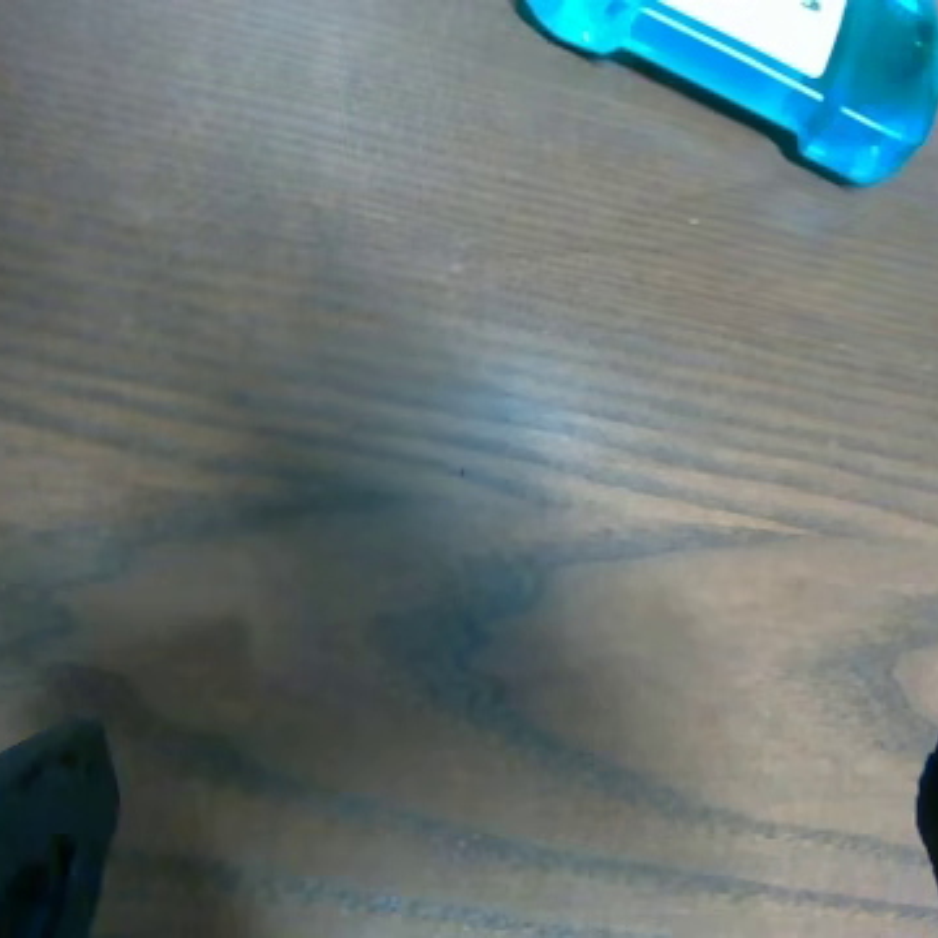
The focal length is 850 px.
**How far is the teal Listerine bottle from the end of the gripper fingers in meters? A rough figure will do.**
approx. 0.24 m

